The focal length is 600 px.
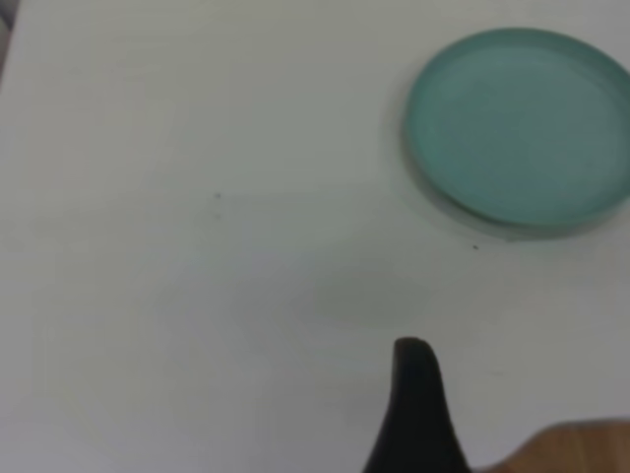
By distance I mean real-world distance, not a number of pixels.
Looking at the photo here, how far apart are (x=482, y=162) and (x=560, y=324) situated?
5.81 inches

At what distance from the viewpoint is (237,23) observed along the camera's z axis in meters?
0.596

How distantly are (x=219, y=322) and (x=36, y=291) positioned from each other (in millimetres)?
148

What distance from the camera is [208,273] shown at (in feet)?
1.567

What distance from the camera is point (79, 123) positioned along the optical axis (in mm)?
550

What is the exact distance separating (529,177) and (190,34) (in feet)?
1.136

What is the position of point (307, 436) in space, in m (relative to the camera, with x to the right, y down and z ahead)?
(-0.010, 0.133, 0.419)

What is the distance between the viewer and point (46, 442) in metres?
0.425

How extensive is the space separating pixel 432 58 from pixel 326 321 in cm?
25.5

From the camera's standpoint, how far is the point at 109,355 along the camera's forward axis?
45.2 cm

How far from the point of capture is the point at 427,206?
493mm

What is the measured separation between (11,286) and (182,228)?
0.457 ft

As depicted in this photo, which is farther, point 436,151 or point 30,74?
point 30,74

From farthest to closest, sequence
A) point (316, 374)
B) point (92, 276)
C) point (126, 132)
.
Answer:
point (126, 132)
point (92, 276)
point (316, 374)

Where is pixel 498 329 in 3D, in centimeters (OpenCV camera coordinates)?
(13.0, 6.3, 44.4)

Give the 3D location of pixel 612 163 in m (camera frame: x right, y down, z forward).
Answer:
(0.239, -0.066, 0.500)

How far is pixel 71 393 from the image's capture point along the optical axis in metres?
0.440

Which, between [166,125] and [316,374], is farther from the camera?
[166,125]

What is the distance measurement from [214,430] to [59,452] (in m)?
0.107

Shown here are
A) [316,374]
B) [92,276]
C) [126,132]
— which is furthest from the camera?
[126,132]

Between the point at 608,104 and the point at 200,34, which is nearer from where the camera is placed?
the point at 608,104

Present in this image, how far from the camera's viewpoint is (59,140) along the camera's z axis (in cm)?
54.3

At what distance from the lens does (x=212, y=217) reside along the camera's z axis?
500 mm
